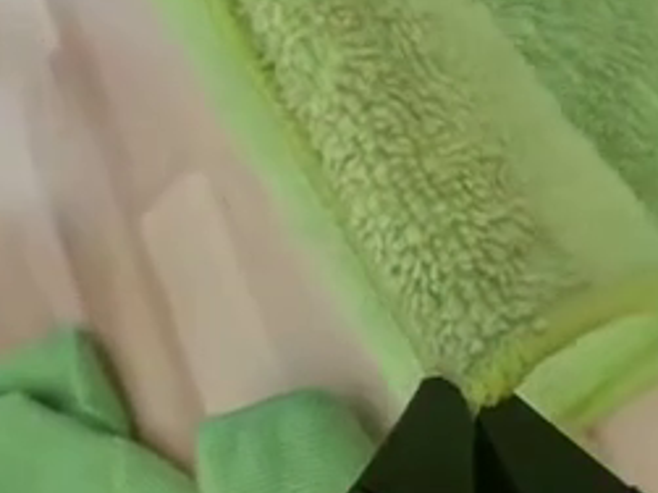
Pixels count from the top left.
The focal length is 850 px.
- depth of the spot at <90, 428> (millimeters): 325
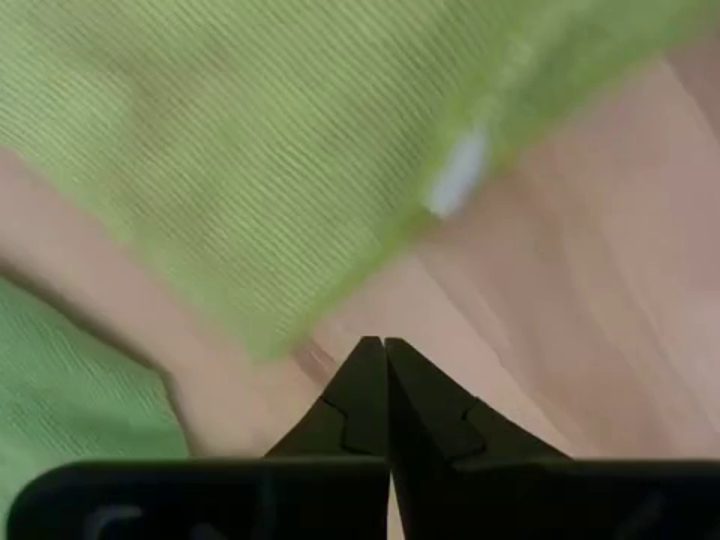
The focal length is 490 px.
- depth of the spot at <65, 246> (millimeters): 159
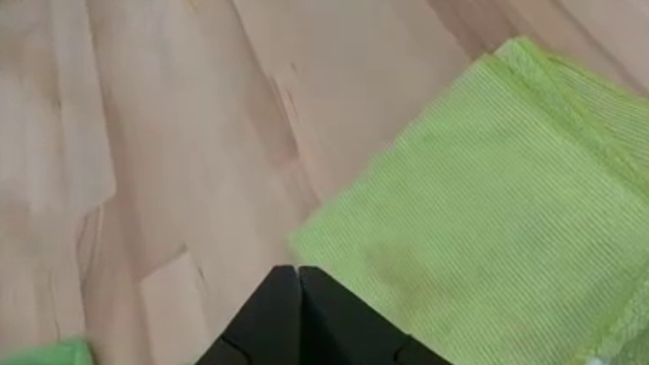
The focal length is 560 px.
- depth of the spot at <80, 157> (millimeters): 443
